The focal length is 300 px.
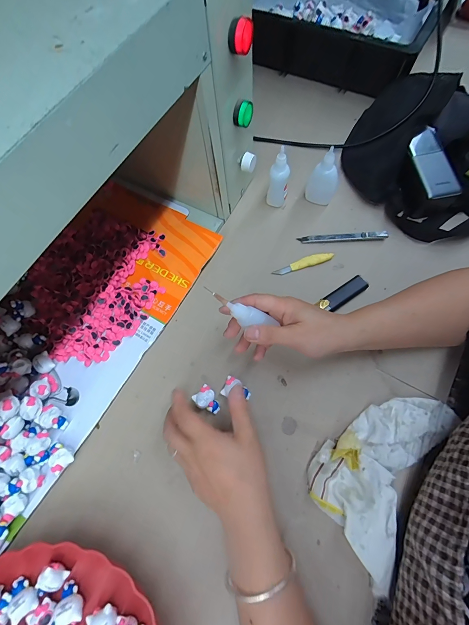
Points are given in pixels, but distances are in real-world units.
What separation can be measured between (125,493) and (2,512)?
0.124m

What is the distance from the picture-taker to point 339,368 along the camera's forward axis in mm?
383

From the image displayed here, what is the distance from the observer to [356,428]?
1.127 feet

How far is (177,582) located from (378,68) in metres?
0.805

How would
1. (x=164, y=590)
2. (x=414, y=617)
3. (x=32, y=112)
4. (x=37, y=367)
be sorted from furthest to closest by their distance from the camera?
1. (x=37, y=367)
2. (x=164, y=590)
3. (x=414, y=617)
4. (x=32, y=112)

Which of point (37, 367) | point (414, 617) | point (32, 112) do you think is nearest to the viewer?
point (32, 112)

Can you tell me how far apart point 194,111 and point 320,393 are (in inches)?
13.95

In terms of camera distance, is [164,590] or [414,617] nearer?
[414,617]

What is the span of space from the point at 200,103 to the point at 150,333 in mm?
274

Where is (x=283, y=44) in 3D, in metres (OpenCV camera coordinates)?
(0.092, -0.498, 0.554)

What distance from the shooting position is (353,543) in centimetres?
30.0

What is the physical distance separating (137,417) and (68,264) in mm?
245

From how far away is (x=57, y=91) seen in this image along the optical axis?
0.180 metres

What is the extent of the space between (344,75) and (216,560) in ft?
2.592

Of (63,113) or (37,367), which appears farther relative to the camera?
(37,367)

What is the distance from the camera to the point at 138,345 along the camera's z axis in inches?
15.72

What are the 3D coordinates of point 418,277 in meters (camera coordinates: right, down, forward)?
(0.274, -0.052, 0.443)

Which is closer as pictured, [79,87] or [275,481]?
[79,87]

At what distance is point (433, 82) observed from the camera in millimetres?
486

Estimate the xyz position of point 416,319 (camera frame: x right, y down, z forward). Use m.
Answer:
(0.207, 0.008, 0.339)

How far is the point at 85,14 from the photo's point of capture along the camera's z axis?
0.210 meters

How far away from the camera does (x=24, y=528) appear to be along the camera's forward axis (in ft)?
1.104

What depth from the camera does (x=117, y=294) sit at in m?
0.416
